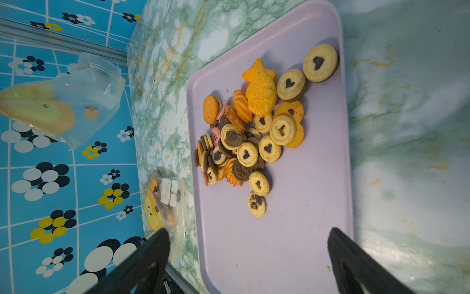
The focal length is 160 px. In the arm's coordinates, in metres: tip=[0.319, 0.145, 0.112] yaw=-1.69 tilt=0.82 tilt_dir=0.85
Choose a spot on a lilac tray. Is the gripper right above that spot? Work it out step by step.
Lilac tray: pixel (266, 254)
Going straight down, the gripper lands at: (310, 193)
Error right in the image ≈ -0.056 m
Error up in the image ≈ -0.089 m
Image right, in the arm's axes = (cos(yaw), sin(yaw)) = (cos(-1.69), sin(-1.69)) = (-0.119, -0.993)
Image up, in the arm's axes = (-sin(yaw), cos(yaw)) = (0.993, -0.119)
Move = error right × image right + error up × image up = -0.056 × (-0.119, -0.993) + (-0.089) × (0.993, -0.119) = (-0.082, 0.066) m
Target = tip + move = (0.319, 0.145) + (-0.082, 0.066) = (0.237, 0.211) m
Length of the move = √((-0.082)² + 0.066²) = 0.105 m
Lined up (within 0.02 m)? 0.105 ≥ 0.02, so no
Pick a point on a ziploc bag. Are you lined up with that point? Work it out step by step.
Ziploc bag: pixel (164, 206)
Going straight down, the gripper lands at: (310, 193)
Error right in the image ≈ -0.341 m
Error up in the image ≈ -0.102 m
Image right, in the arm's axes = (cos(yaw), sin(yaw)) = (cos(-1.69), sin(-1.69)) = (-0.119, -0.993)
Image up, in the arm's axes = (-sin(yaw), cos(yaw)) = (0.993, -0.119)
Move = error right × image right + error up × image up = -0.341 × (-0.119, -0.993) + (-0.102) × (0.993, -0.119) = (-0.061, 0.351) m
Target = tip + move = (0.319, 0.145) + (-0.061, 0.351) = (0.258, 0.496) m
Length of the move = √((-0.061)² + 0.351²) = 0.356 m
Lined up (within 0.02 m)? 0.356 ≥ 0.02, so no
